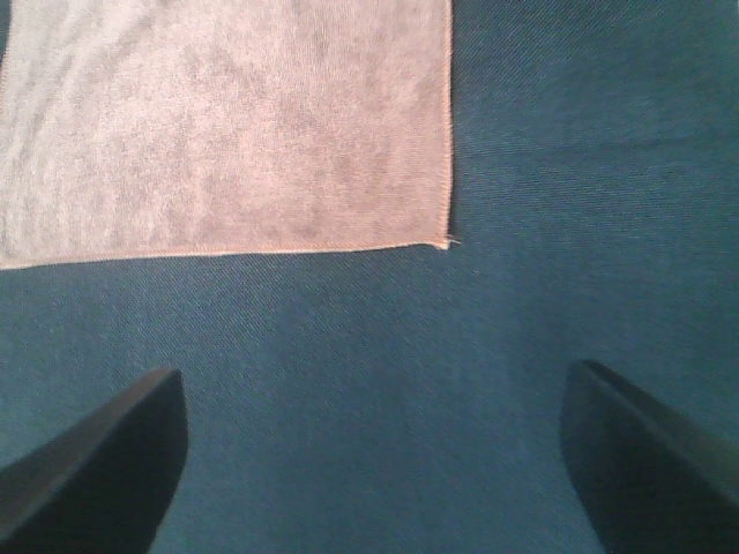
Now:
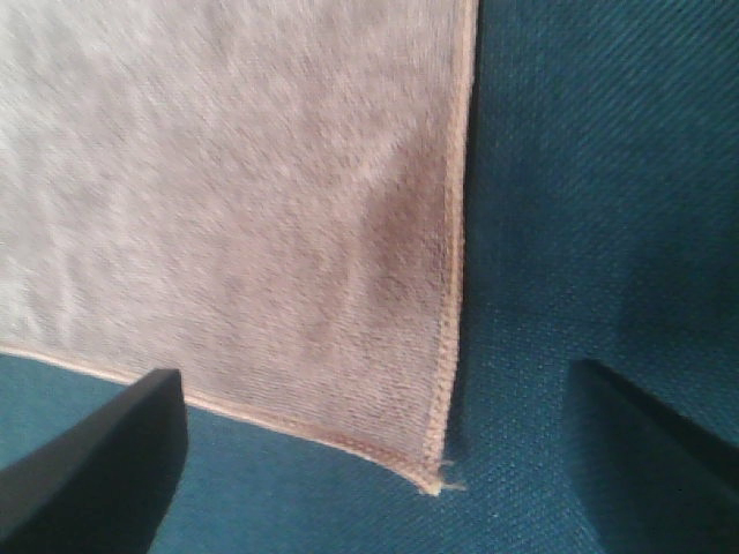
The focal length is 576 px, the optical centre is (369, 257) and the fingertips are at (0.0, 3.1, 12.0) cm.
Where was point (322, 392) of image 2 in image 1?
[373, 224]
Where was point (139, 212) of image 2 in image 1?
[260, 144]
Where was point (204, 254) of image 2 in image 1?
[302, 160]
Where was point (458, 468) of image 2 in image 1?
[456, 236]
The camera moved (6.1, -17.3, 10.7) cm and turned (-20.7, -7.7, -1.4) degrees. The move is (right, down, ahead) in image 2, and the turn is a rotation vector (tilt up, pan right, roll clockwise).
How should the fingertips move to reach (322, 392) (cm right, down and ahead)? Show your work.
Same point in image 1: (373, 224)
Lens distortion: small
Without the rotation = (373, 224) rotated by (20.7, 7.7, 1.4) degrees = (460, 0)
Disparity in y = 0 - 392 = -392 px
Pixels from centre = 0 - 257 = -257 px
Depth = (focal length × move down - pixels from centre × move ahead) / disparity = (576 × (-17.3) - (-257) × 10.7) / (-392) = (-9964.8 - (-2749.9)) / (-392) = -7214.9 / (-392) = 18.4 cm
Right of the camera = (x - centre x) × depth / focal length = (322 - 369) × 18.4 / 576 = -1.5 cm
Down from the camera = (y - centre y) × depth / focal length = (392 - 257) × 18.4 / 576 = 4.3 cm
Offset = (right, down, depth) - fingertips = (-1.5, 4.3, 18.4) - (0.0, 3.1, 12.0) = (-1.5, 1.2, 6.4) cm
Between the fingers? no
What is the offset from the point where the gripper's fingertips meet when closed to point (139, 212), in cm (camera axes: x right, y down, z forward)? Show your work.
Same point in image 1: (260, 144)
Lens distortion: small
Without the rotation = (260, 144) rotated by (20.7, 7.7, 1.4) degrees = (335, -98)
Disparity in y = -98 - 212 = -310 px
Pixels from centre = -98 - 257 = -355 px
Depth = (focal length × move down - pixels from centre × move ahead) / disparity = (576 × (-17.3) - (-355) × 10.7) / (-310) = (-9964.8 - (-3798.5)) / (-310) = -6166.3 / (-310) = 19.9 cm
Right of the camera = (x - centre x) × depth / focal length = (139 - 369) × 19.9 / 576 = -7.9 cm
Down from the camera = (y - centre y) × depth / focal length = (212 - 257) × 19.9 / 576 = -1.6 cm
Offset = (right, down, depth) - fingertips = (-7.9, -1.6, 19.9) - (0.0, 3.1, 12.0) = (-7.9, -4.7, 7.9) cm
Between the fingers? no
